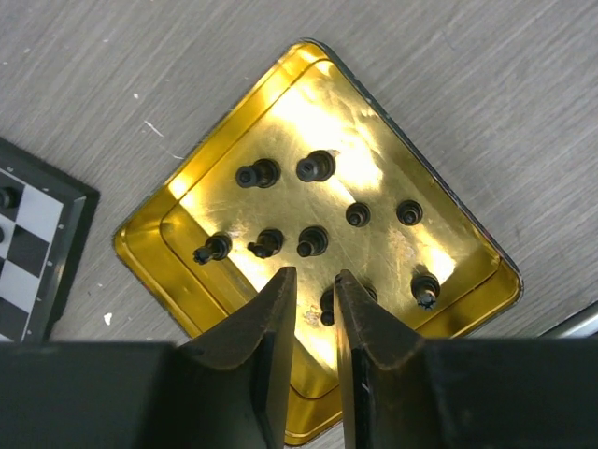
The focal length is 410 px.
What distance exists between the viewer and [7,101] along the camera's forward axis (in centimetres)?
31.0

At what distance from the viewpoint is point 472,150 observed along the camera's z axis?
0.23 meters

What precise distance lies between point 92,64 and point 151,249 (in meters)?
0.14

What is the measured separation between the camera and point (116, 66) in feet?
0.93

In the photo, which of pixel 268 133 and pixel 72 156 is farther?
pixel 72 156

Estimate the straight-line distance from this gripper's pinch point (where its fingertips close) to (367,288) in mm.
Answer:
118

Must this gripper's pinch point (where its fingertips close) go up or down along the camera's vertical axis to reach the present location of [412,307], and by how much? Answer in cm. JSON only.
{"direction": "down", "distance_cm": 3.3}

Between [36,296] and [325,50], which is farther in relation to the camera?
[36,296]

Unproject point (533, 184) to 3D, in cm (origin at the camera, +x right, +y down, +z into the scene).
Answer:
(13.7, -2.3, 22.8)

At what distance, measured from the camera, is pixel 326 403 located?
26.6cm

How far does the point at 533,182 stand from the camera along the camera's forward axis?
0.23 meters

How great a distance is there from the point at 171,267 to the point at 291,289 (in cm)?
17.1

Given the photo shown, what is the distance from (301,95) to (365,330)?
7.60 inches

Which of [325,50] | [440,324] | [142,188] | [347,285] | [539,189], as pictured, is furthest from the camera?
[142,188]

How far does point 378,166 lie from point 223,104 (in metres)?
0.11

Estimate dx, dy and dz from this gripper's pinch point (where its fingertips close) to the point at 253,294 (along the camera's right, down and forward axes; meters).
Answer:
(-0.037, 0.029, 0.136)

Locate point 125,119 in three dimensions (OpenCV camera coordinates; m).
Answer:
(-0.120, -0.073, 0.288)

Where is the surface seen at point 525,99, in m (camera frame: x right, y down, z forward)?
(0.129, -0.071, 0.221)

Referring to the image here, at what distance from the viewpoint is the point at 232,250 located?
282mm

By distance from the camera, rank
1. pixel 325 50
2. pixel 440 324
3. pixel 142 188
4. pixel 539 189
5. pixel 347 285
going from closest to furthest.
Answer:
pixel 347 285 → pixel 325 50 → pixel 539 189 → pixel 440 324 → pixel 142 188

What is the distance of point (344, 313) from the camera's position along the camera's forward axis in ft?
0.33

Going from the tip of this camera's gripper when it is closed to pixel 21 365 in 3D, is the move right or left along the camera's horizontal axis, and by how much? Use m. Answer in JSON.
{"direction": "left", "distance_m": 0.028}

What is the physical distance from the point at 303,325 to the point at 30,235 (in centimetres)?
21.2

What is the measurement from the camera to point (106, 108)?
0.953 feet

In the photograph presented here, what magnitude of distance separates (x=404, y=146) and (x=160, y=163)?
16.7 cm

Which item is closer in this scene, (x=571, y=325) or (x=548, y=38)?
(x=548, y=38)

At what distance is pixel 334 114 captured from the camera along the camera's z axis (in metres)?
0.25
